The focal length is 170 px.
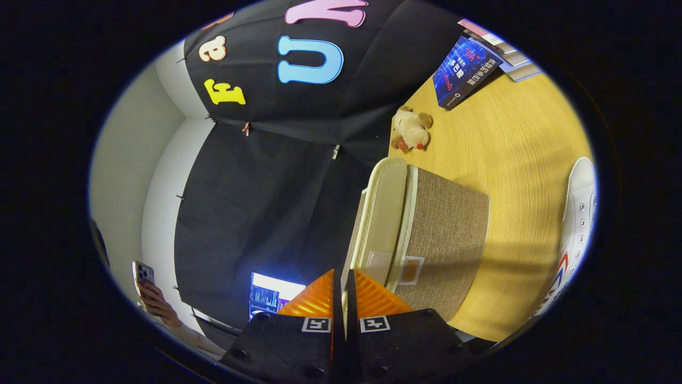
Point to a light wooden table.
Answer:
[511, 144]

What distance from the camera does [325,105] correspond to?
0.846 metres

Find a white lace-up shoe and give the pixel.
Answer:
[578,218]

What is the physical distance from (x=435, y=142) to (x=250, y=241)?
3.628 ft

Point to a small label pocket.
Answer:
(411, 269)

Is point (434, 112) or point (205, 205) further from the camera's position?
point (205, 205)

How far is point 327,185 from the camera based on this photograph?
3.576 feet

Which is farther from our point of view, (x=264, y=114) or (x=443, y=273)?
(x=264, y=114)

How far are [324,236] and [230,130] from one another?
1233mm

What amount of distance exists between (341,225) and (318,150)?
23.32 inches

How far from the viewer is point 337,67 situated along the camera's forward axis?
1.784 ft

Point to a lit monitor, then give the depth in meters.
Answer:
(269, 296), 0.793 meters

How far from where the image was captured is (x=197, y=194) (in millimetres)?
951

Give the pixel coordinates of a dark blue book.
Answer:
[465, 72]

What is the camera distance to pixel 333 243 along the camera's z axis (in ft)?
3.334

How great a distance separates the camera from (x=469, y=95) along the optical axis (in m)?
0.262

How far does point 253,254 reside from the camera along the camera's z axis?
3.045 feet

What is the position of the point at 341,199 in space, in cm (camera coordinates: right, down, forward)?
(-2.9, 0.3, 107.9)

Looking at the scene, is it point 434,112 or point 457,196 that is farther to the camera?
point 434,112

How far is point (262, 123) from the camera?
3.621 feet

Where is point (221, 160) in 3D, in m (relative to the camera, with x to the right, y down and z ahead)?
(-0.939, -0.333, 1.047)

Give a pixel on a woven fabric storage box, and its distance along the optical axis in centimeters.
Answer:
(442,240), 17.2 centimeters

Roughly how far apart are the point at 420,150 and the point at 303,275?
38.33 inches
